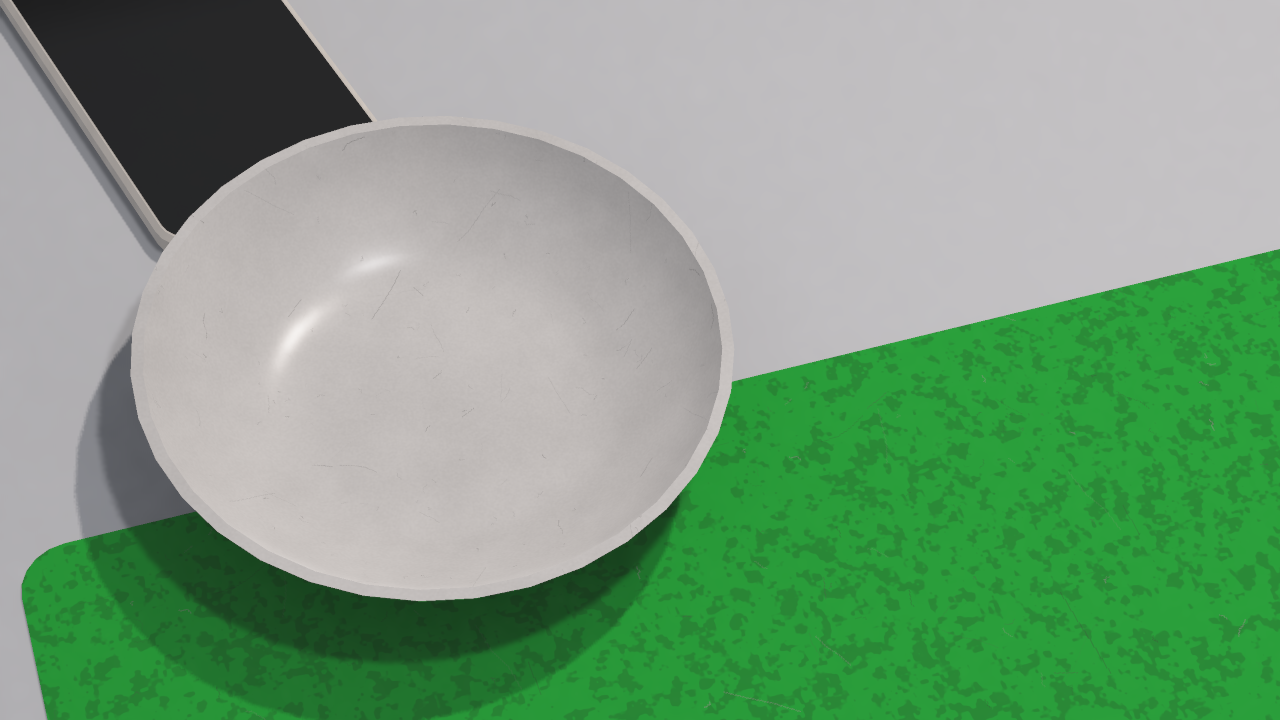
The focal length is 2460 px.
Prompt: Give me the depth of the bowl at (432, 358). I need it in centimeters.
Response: Approximately 63.8cm

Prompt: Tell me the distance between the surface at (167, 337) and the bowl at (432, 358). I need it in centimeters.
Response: Approximately 6.9cm

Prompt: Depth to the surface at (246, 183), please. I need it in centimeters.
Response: Approximately 63.4cm

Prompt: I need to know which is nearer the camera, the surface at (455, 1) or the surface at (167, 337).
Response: The surface at (167, 337)

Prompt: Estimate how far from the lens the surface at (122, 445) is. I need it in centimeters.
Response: Approximately 62.3cm

